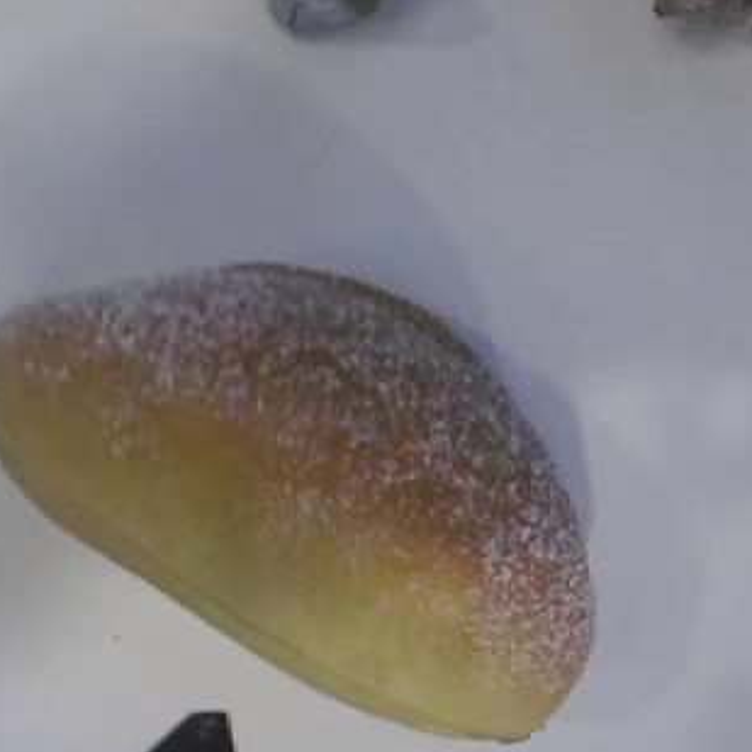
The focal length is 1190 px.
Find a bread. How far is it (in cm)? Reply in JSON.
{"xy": [278, 441], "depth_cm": 17.8}
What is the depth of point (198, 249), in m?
0.230
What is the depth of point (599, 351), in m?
0.248
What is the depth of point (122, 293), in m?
0.188
